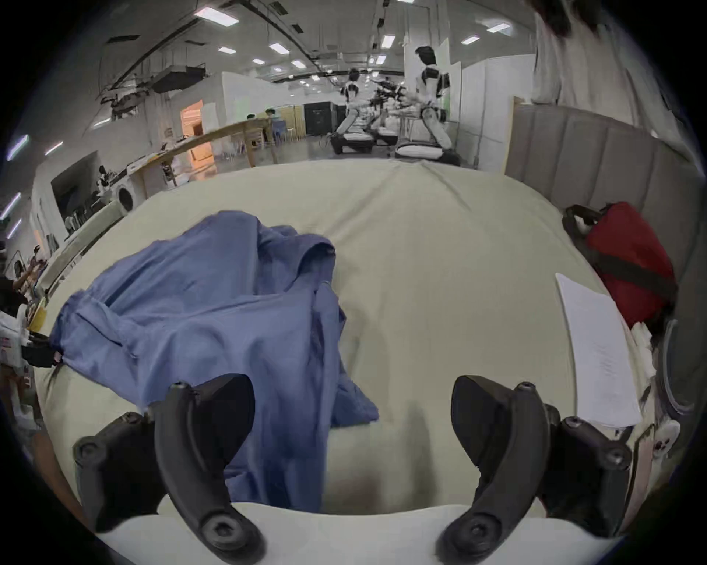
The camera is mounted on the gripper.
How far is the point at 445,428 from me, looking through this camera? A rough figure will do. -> Depth: 11 cm.
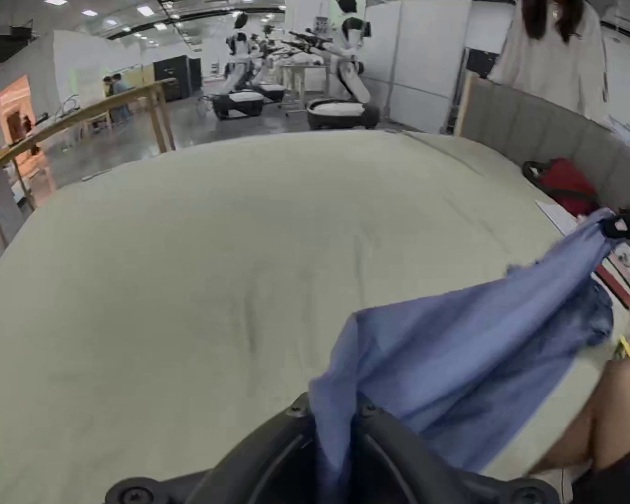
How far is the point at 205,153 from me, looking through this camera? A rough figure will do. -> Depth: 81 cm.
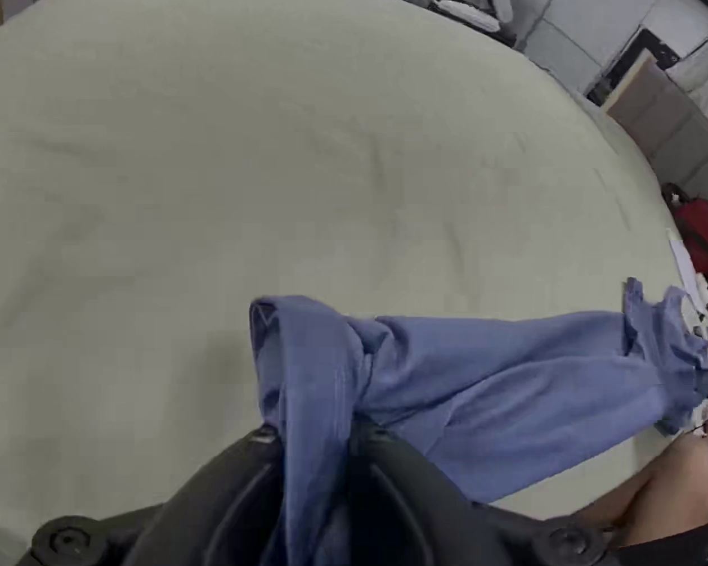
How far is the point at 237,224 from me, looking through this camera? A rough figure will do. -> Depth: 20 cm.
